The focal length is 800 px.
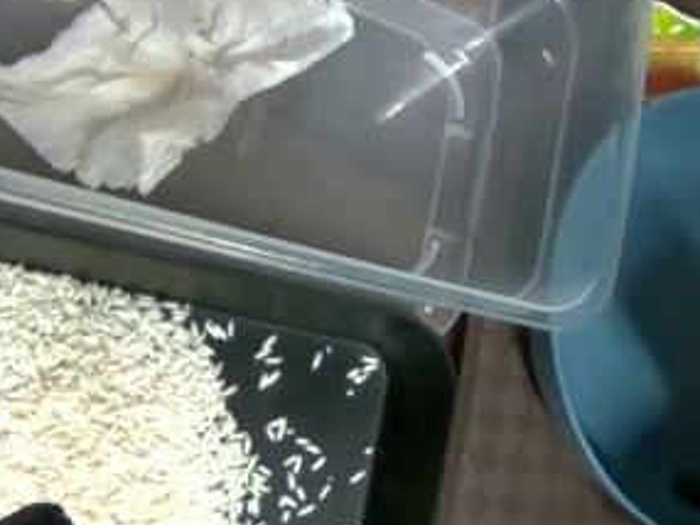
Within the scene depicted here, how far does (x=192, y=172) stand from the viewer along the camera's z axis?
0.975ft

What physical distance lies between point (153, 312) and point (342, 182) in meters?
0.087

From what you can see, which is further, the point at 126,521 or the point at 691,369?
the point at 691,369

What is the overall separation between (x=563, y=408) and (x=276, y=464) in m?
0.112

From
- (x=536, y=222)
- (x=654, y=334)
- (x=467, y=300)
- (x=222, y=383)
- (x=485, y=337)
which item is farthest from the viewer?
(x=654, y=334)

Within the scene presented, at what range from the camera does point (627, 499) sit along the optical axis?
1.034 ft

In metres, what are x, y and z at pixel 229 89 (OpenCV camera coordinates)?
(-0.041, -0.060, 0.286)

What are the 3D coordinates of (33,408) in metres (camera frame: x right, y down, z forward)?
(-0.103, 0.048, 0.277)

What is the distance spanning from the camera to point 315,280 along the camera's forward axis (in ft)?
0.777

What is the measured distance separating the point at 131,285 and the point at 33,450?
0.062 meters

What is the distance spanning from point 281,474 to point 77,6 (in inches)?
7.23

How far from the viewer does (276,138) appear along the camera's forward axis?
310mm

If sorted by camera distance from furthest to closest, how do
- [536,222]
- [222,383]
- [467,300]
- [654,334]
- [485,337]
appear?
1. [654,334]
2. [485,337]
3. [222,383]
4. [536,222]
5. [467,300]

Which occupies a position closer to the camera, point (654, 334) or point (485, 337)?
point (485, 337)

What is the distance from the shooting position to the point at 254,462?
301mm

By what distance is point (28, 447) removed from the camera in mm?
275

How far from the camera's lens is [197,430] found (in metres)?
0.295

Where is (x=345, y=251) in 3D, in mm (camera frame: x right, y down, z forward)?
(-1, -4, 317)

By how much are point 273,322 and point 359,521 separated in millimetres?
85

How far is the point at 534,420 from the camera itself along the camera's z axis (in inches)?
13.54

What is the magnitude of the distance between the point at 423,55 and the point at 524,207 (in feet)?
0.292

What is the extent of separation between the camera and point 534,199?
28.1cm
